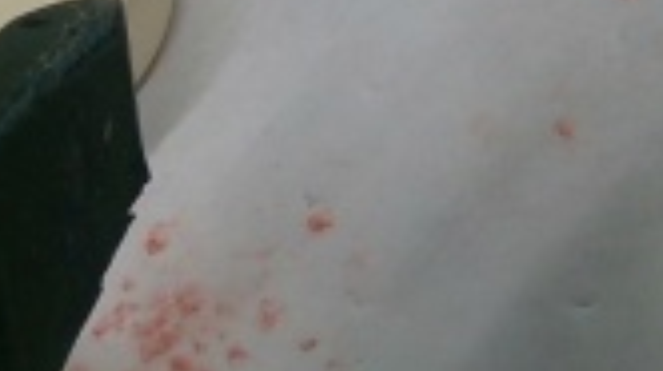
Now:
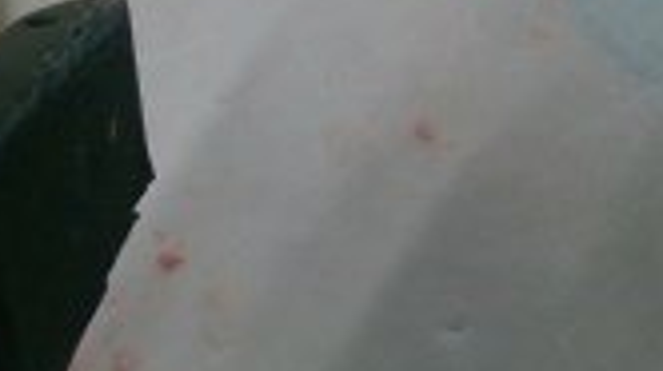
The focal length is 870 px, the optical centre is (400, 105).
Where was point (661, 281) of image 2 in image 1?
out of view
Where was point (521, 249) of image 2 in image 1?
[649, 238]
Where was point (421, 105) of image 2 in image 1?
[562, 105]
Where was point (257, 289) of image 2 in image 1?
[400, 254]
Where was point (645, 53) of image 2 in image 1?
out of view
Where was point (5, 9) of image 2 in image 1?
out of view
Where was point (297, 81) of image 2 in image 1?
[447, 75]
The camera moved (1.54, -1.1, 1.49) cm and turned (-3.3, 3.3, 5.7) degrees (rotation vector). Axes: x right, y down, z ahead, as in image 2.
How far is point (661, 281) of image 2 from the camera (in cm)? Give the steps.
Same point in image 1: out of view, so can't triangulate
Depth ≈ 11.6 cm
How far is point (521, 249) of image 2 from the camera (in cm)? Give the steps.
Same point in image 1: (649, 238)
Lens distortion: small
Without the rotation = (649, 238) rotated by (3.3, -3.3, -5.7) degrees = (603, 163)
Shift in y = 163 − 249 = -86 px
Pixels from centre = 163 − 105 = 58 px
Depth = (focal length × move down − pixels from centre × move ahead) / shift = (870 × (-1.1) − 58 × 1.49) / (-86) = (-957 − 86.42) / (-86) = -1043.42 / (-86) = 12.1 cm
